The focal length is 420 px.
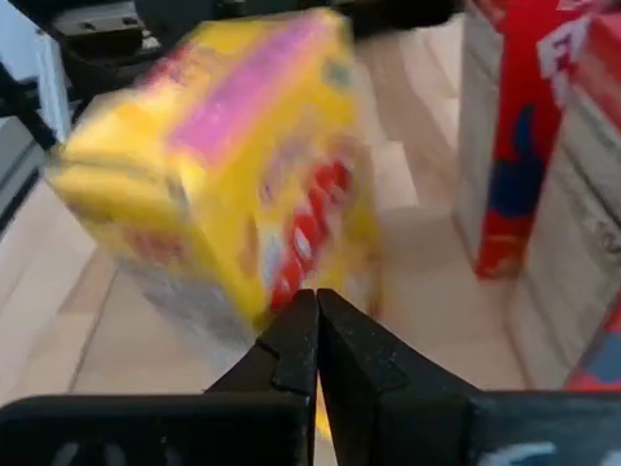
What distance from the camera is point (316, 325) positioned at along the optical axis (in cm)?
8.3

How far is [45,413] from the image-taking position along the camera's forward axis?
3.3cm

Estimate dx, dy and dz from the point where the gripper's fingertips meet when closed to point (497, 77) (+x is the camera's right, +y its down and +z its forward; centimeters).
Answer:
(5.3, -6.6, 2.1)

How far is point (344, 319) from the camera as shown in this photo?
8.7 cm

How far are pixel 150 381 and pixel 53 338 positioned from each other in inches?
5.24

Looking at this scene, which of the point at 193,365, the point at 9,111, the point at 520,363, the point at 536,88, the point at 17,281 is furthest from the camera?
the point at 9,111

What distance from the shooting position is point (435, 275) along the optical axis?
19.5 centimetres

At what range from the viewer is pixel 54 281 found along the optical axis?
0.308 metres

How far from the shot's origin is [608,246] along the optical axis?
91 mm

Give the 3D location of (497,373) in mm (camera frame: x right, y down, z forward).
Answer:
(68, 52, 160)

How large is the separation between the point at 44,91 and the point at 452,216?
19.30 inches

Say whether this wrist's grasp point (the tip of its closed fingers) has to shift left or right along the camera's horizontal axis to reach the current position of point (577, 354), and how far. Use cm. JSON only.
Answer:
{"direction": "right", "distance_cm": 6.5}

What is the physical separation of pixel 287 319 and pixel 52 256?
321 mm

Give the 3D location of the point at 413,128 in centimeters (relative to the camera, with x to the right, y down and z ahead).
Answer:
(8.4, -8.6, 35.6)

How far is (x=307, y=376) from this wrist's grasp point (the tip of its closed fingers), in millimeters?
46

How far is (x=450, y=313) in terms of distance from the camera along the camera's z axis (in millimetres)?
180

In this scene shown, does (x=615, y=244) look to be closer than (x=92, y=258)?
Yes

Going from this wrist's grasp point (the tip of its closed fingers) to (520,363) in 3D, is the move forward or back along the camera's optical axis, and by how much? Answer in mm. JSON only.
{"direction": "forward", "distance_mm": 49}

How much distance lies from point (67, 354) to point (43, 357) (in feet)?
0.058

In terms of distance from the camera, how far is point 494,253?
175 millimetres

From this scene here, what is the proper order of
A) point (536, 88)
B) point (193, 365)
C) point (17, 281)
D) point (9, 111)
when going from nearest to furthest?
point (536, 88)
point (193, 365)
point (17, 281)
point (9, 111)

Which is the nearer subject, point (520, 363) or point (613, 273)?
point (613, 273)

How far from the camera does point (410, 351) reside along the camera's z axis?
7.3cm

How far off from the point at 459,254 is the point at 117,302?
17.6cm

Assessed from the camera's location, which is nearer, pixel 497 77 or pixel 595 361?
pixel 595 361

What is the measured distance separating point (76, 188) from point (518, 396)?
0.084 meters

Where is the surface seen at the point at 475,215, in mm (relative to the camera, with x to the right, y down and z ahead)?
(66, -7, 174)
